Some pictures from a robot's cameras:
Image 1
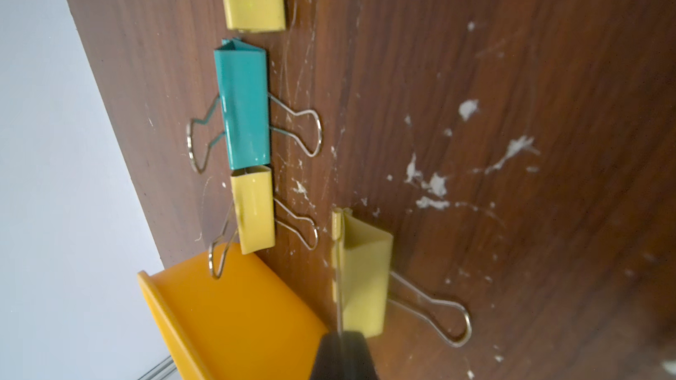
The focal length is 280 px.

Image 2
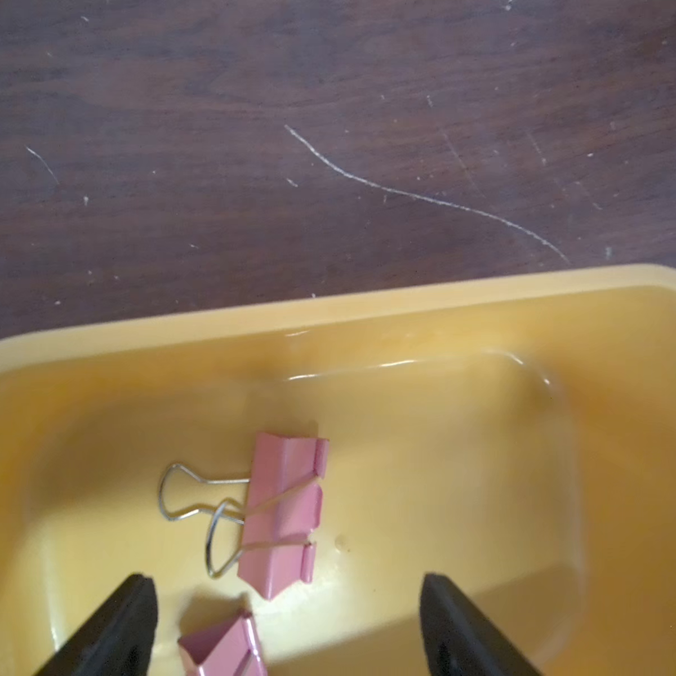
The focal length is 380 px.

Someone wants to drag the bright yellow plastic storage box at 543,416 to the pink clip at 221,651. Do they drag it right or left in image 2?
Left.

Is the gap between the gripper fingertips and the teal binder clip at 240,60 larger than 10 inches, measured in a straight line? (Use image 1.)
Nope.

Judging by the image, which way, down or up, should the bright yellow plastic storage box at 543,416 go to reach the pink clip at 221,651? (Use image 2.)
Down.

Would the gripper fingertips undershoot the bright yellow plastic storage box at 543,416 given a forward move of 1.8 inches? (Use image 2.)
Yep.

